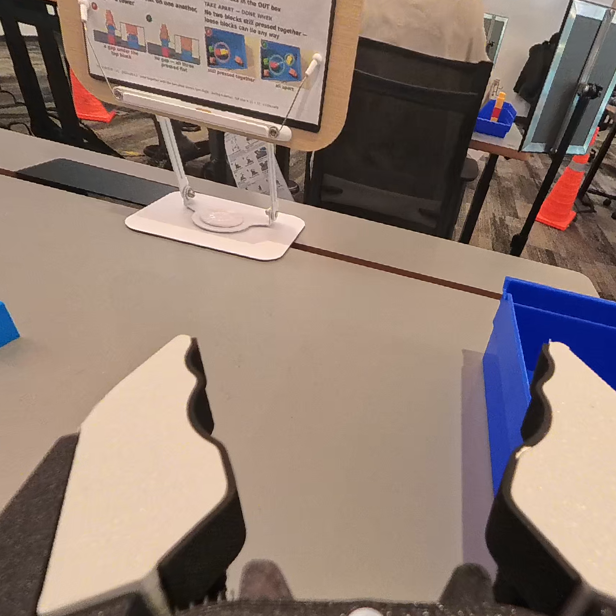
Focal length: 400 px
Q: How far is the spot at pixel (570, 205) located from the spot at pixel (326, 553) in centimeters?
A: 356cm
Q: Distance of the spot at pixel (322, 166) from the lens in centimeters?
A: 137cm
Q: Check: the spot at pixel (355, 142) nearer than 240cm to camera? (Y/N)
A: Y
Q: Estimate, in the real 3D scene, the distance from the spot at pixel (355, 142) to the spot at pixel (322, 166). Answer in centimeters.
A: 14cm
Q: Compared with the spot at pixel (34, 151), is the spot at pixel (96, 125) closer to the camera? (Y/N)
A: N
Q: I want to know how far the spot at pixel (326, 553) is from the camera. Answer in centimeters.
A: 25cm
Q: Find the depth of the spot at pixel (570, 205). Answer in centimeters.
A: 298cm
